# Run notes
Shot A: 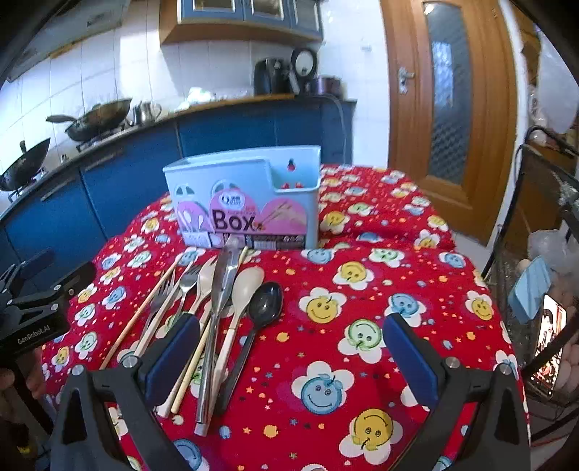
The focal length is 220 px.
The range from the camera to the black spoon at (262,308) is 176 mm.
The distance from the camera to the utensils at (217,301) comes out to 179 mm.
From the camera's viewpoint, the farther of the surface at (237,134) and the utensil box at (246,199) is the surface at (237,134).
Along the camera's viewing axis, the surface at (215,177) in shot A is 219 mm out.
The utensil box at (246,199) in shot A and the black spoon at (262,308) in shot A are 118 mm apart.
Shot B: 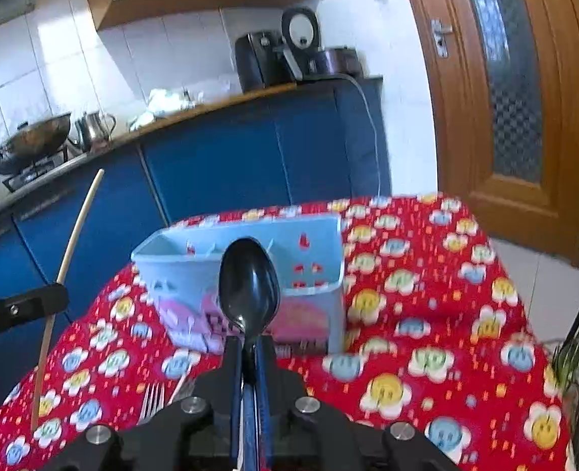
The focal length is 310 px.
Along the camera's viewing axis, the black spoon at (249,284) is 124 mm out.
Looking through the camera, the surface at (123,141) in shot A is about 501 mm away.
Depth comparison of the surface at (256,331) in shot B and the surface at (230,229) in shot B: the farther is the surface at (230,229) in shot B.
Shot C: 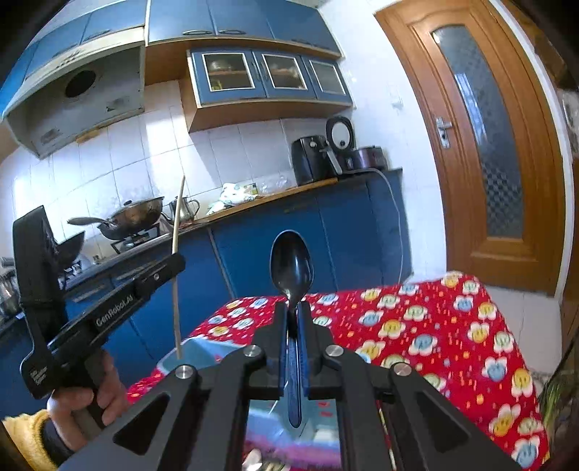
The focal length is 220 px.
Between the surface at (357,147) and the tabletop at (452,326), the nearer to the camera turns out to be the tabletop at (452,326).
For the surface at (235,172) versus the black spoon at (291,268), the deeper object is the surface at (235,172).
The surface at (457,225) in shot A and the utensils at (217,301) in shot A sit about 1571 mm from each other.
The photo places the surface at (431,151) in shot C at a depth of 1042 mm.
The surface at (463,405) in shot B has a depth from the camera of 180 mm.
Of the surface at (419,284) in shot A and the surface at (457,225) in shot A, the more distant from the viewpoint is the surface at (457,225) in shot A.
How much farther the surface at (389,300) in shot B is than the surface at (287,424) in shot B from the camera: 231 mm.
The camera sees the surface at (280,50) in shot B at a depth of 1155 mm.
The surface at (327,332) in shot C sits 95 mm from the camera.
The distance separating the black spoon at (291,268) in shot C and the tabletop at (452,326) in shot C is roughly 271 mm.
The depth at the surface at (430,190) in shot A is 1235 mm.
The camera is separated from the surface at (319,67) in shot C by 1117 mm.
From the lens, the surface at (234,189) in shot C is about 849 mm away.
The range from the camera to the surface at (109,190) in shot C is 843 mm.
